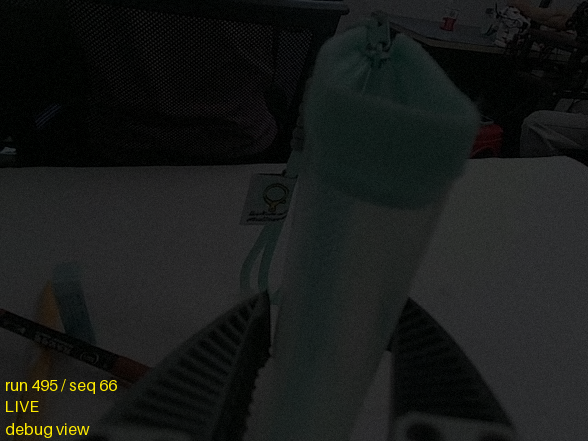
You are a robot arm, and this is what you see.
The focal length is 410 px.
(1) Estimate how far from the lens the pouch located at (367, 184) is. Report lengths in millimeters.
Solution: approx. 81mm
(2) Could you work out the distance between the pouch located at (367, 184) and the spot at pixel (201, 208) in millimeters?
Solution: approx. 356mm
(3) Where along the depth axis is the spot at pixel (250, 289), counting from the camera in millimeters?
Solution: approx. 330mm
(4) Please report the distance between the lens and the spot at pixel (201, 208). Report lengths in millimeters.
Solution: approx. 420mm
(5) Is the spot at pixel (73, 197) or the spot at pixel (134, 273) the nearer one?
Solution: the spot at pixel (134, 273)
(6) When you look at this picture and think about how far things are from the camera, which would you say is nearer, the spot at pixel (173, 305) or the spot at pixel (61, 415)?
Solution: the spot at pixel (61, 415)
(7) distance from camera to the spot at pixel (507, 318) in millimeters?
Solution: approx. 320mm
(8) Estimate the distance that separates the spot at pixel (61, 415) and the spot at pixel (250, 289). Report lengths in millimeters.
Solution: approx. 146mm
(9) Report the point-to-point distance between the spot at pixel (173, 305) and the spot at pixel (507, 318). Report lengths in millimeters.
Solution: approx. 255mm
